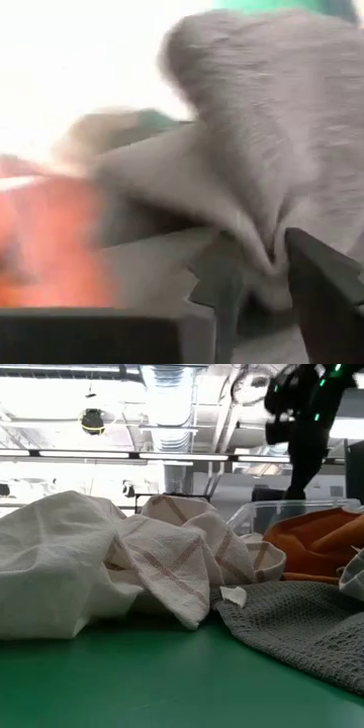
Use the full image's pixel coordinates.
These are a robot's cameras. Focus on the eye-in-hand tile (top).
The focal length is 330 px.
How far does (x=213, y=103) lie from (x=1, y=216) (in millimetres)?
191

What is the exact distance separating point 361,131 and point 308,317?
0.10m

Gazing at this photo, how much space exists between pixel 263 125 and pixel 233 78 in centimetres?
2.3

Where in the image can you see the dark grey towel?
[257,228]

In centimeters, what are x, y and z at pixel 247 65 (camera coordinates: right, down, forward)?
(2.8, -4.9, 13.6)

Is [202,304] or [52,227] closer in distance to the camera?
[202,304]

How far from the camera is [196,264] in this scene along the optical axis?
0.08 metres

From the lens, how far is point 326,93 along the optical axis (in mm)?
146

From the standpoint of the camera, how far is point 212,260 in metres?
0.08

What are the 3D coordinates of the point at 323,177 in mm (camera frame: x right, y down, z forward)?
(63, -2, 137)

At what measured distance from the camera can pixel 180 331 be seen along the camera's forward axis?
0.04m

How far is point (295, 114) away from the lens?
0.460ft

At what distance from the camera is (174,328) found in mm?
35

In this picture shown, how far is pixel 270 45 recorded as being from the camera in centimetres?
14.2

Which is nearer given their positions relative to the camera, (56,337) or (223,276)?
(56,337)

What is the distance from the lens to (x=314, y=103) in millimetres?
145

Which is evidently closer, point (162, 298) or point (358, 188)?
point (162, 298)

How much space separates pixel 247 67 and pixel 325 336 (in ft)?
0.35
